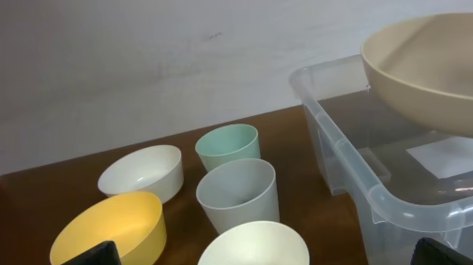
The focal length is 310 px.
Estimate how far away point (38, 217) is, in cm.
46.3
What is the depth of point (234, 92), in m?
0.606
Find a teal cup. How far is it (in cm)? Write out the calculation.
Pixel: (228, 143)
Endpoints: (198, 153), (257, 137)
Size in pixels = sqrt((257 - 198)^2 + (153 - 137)^2) = 61 px
Physical size ≈ 7.5 cm
Depth = focal length * physical size / size in pixels = 310 * 7.5 / 61 = 38.1 cm
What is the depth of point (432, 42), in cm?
31.9
